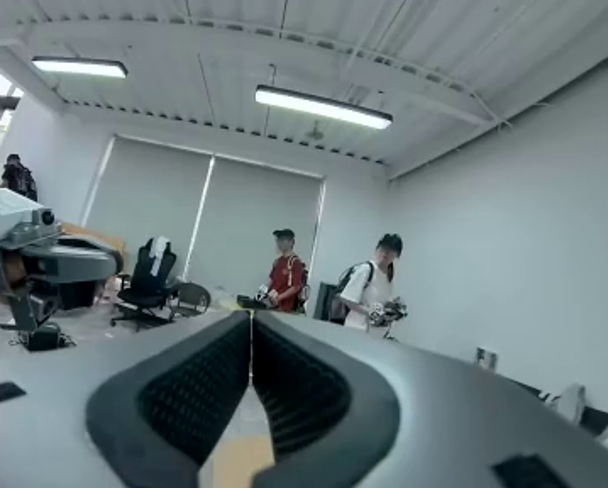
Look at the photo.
what is distance of point (134, 49) to the camera
Give it in feet. Answer: Around 5.2 feet
Between point (134, 49) and point (349, 219), how far is it? Give it in feet. Answer: Around 11.3 feet
Which object has the greater depth, point (205, 221) or point (351, 44)? Answer: Point (205, 221)
Which of point (349, 219) and point (163, 295) is at the front, depth-wise? Answer: Point (163, 295)
What's the camera's distance to point (324, 70)? Give it in feet. Answer: Around 5.4 feet
